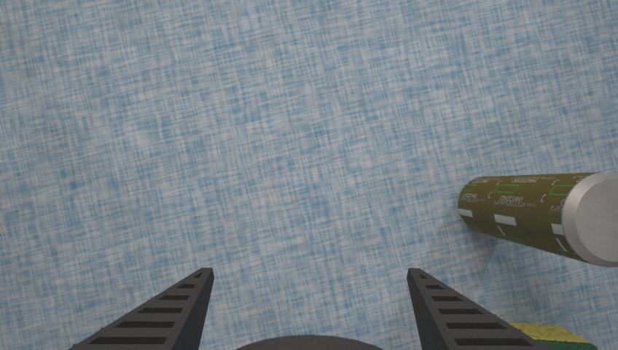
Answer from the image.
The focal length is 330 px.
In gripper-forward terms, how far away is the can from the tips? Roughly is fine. Approx. 2 inches.
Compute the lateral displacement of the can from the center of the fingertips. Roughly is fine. Roughly 5 inches right for the can.
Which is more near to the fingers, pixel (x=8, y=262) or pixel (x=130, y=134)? The closer one is pixel (x=130, y=134).
